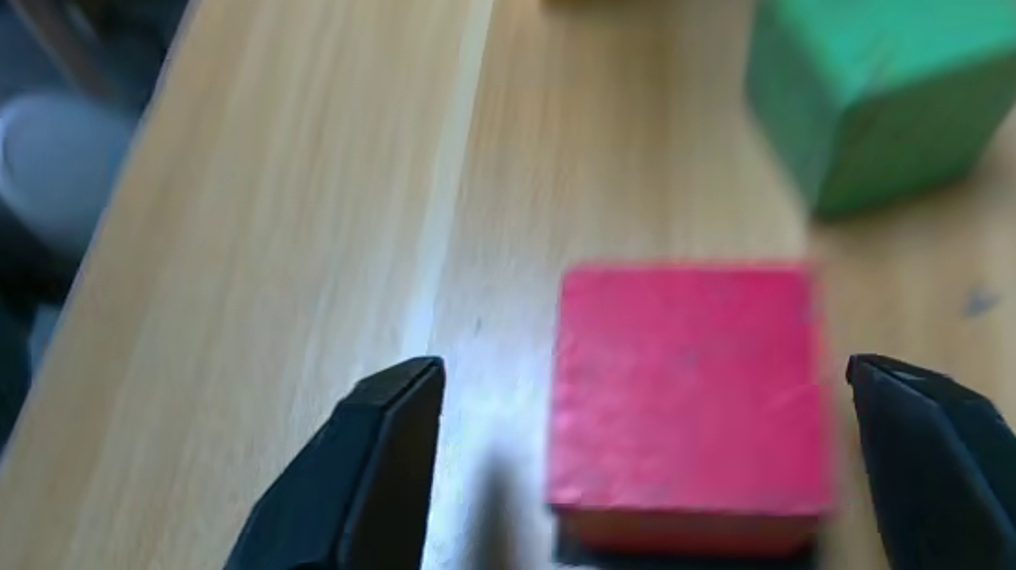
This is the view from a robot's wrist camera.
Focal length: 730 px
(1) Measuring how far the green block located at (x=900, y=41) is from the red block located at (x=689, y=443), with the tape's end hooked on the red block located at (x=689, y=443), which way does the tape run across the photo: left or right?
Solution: right
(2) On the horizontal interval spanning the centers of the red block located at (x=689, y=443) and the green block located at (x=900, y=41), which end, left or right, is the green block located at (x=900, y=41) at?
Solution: right
